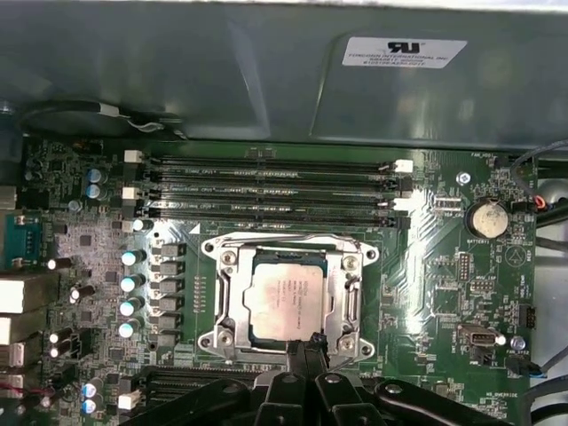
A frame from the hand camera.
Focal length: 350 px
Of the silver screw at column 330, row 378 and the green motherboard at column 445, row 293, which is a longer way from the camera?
the green motherboard
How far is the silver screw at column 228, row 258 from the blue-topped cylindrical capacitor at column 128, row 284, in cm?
5.9 cm
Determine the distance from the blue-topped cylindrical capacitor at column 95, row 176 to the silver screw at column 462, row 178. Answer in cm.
21.4 cm
